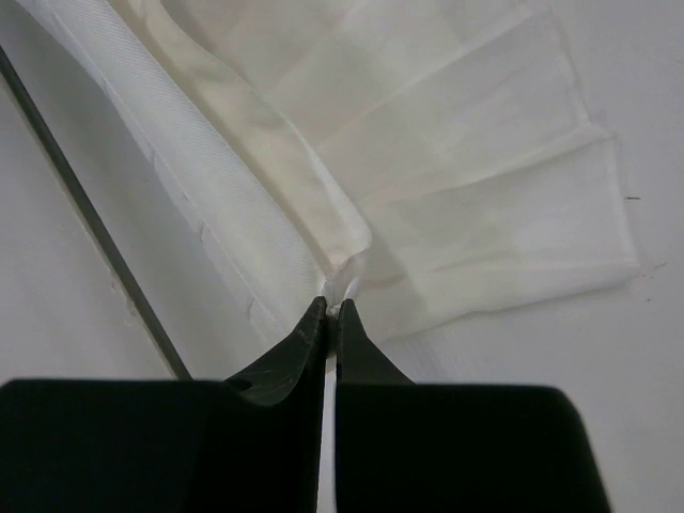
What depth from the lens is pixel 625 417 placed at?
27.6cm

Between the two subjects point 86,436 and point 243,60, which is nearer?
point 86,436

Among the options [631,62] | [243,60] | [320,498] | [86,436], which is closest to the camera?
[86,436]

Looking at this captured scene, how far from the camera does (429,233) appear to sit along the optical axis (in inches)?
11.32

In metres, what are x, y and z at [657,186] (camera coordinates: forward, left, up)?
(0.261, -0.193, 0.042)

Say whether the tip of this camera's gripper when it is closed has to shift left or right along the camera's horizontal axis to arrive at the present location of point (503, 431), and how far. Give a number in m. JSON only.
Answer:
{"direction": "right", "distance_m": 0.017}

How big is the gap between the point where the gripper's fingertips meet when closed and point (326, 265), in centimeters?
2.1

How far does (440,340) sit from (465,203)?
9.6 centimetres

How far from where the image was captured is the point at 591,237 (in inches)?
10.64

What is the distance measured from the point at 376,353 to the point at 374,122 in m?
0.223

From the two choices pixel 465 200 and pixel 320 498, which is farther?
pixel 465 200

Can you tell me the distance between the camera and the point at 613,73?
25.9cm

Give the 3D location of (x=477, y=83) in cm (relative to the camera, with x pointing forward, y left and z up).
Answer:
(27.3, -8.2, 11.1)

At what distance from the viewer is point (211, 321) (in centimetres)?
32.3

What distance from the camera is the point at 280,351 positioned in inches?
3.78

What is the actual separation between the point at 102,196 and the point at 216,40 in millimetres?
152

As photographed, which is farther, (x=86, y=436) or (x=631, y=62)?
(x=631, y=62)

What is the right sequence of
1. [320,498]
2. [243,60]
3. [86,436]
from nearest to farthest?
[86,436], [320,498], [243,60]

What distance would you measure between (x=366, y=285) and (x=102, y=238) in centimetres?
21.5

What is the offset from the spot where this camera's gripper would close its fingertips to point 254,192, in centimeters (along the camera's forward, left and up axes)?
(2.1, 3.3, 4.4)

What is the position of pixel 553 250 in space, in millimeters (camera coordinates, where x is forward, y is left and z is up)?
(275, -133, 2)

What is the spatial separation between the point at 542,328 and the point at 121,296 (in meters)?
0.315

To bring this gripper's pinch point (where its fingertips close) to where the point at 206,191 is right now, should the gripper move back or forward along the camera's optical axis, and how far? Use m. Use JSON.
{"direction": "forward", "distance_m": 0.028}

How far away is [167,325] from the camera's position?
0.331 meters

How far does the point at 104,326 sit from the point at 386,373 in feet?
1.074

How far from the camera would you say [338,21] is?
284mm

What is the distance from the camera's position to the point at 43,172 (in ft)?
1.092
